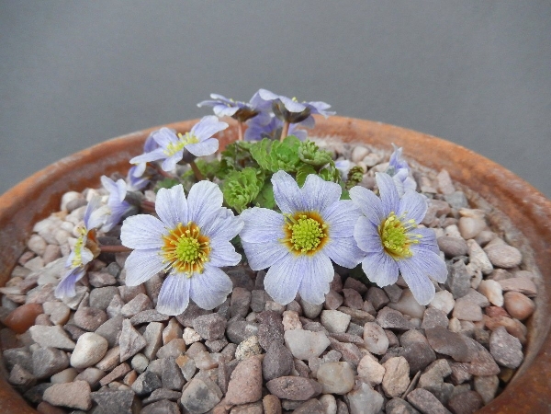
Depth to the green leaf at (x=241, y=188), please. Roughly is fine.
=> 7 in
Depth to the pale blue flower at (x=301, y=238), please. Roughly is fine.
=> 6 in
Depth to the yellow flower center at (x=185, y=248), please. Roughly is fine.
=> 6 in
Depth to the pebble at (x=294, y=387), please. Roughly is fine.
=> 6 in
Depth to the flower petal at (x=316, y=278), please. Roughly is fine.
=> 6 in
